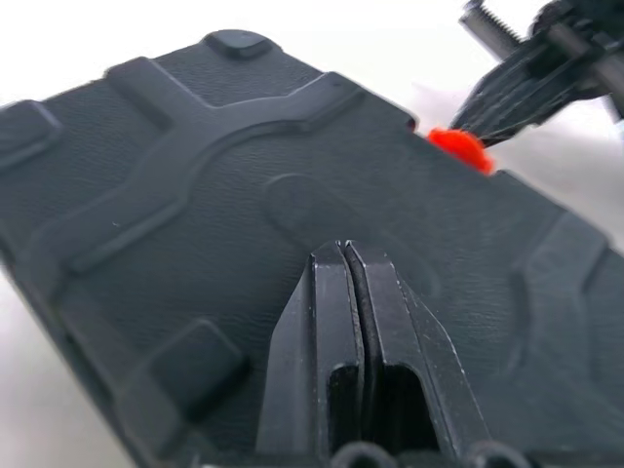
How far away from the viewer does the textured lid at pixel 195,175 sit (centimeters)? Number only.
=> 11.9
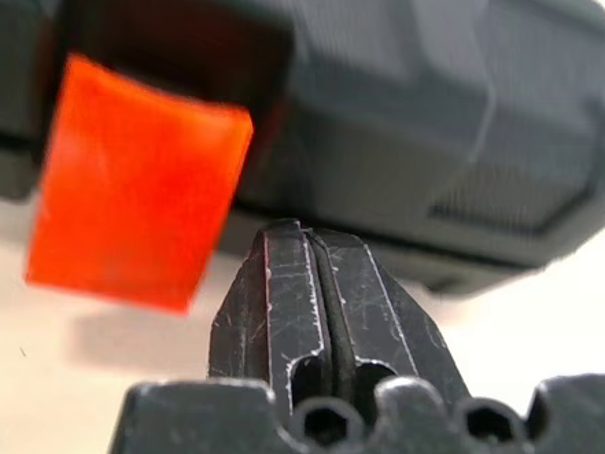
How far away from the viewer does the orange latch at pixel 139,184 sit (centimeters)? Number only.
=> 8.4
